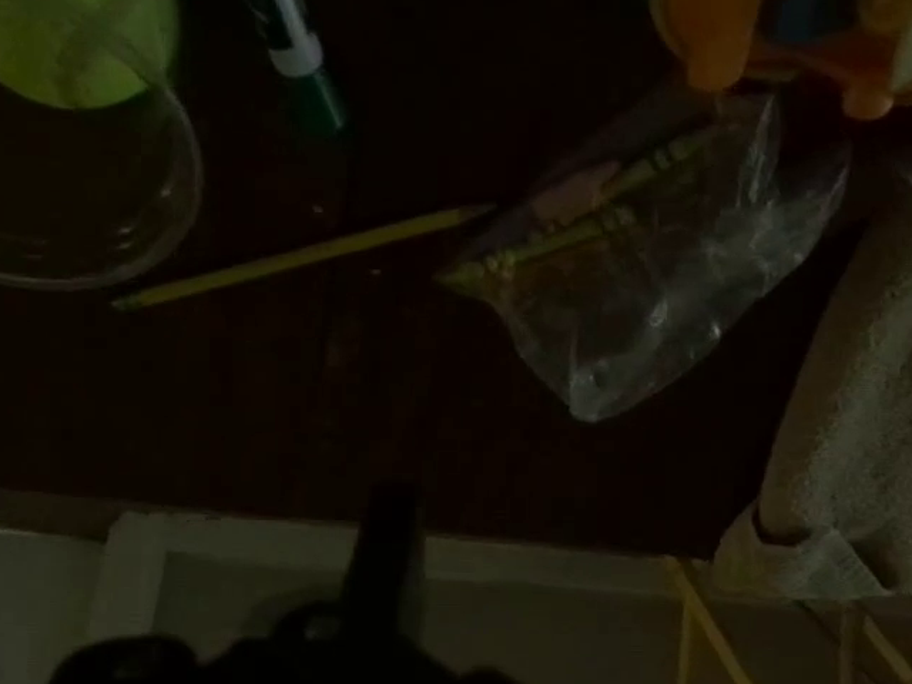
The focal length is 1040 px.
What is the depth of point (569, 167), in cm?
39.5
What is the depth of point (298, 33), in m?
0.336
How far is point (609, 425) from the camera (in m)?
0.523
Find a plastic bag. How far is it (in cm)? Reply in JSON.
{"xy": [623, 267], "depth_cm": 40.6}
